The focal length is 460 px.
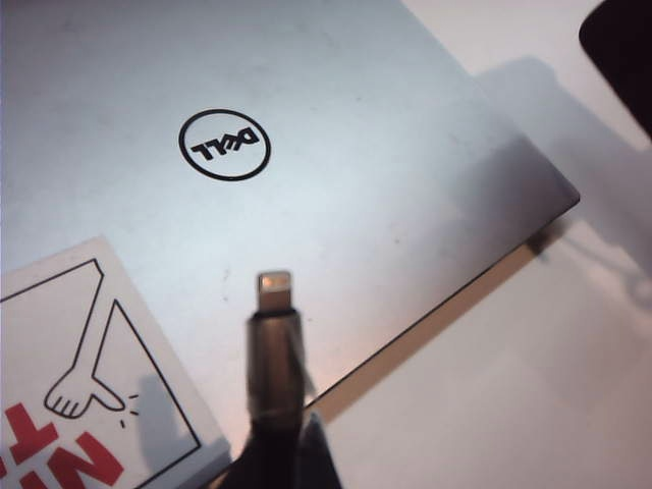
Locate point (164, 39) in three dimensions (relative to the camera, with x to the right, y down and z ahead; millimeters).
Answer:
(-84, -102, 229)

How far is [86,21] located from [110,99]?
0.161 feet

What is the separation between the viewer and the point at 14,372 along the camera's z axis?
146 mm

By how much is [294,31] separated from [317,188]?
10.5 centimetres

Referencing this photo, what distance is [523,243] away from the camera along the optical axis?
23.4cm

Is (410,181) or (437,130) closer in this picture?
(410,181)

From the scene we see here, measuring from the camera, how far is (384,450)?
0.186m

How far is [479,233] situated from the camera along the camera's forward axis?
0.228 metres

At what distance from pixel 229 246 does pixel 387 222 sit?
0.074 meters

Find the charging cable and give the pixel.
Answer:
[273,357]

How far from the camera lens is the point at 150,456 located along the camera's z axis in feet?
0.478

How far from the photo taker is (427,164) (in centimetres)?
24.0

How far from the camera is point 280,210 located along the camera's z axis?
20.2 cm

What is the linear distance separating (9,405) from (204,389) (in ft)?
0.189

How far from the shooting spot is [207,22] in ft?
0.795

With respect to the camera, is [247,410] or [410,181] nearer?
[247,410]

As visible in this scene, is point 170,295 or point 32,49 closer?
point 170,295

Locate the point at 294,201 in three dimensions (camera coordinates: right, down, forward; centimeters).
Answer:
(-1.8, -2.0, 20.6)
